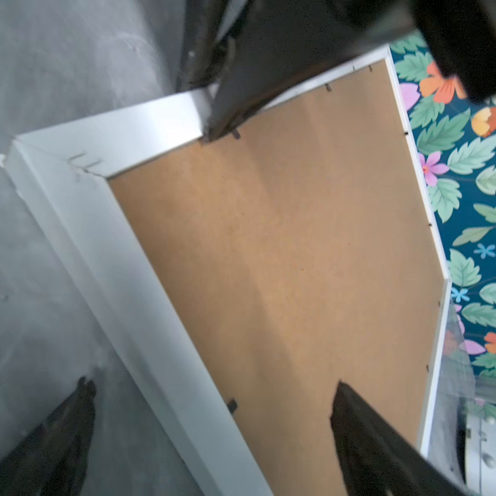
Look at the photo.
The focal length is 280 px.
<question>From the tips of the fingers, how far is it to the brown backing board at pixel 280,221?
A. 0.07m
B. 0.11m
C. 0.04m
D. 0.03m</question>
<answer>B.</answer>
